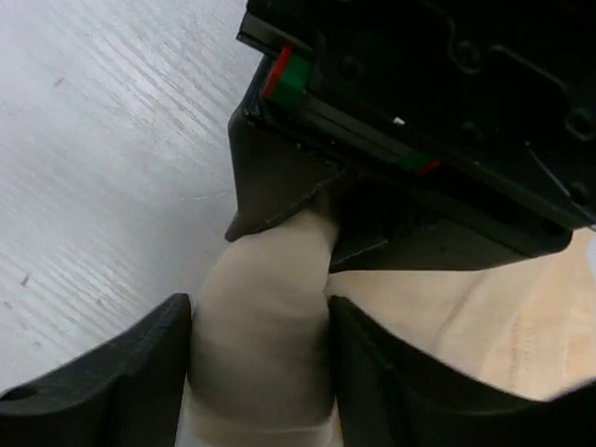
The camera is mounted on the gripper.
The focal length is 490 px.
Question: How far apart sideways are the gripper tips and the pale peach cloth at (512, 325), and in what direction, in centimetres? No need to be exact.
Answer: Right 10 cm.

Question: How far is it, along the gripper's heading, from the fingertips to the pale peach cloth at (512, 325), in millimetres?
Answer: 10 mm.

